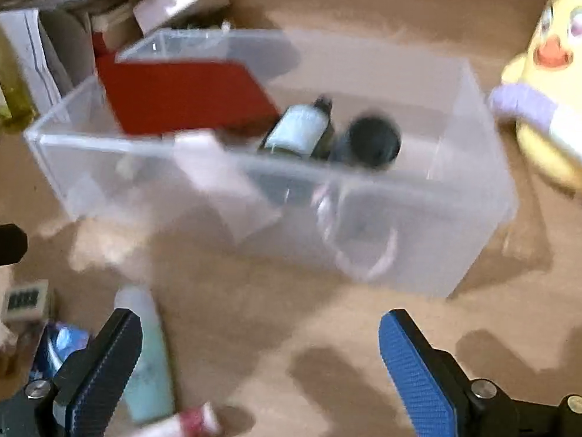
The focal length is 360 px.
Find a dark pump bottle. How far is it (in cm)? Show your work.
Position in the image: (301, 132)
Opposite edges: (278, 121), (333, 129)
Apparent span = √((333 − 278)² + (129 − 121)²) = 56 px
Physical span ≈ 3.5 cm
Distance = focal length × physical span / apparent span = 360 × 3.5 / 56 = 22.5 cm
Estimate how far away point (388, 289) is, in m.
0.185
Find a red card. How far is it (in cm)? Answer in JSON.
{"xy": [154, 97], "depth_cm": 18.1}
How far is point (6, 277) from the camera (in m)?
0.209
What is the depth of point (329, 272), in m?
0.191
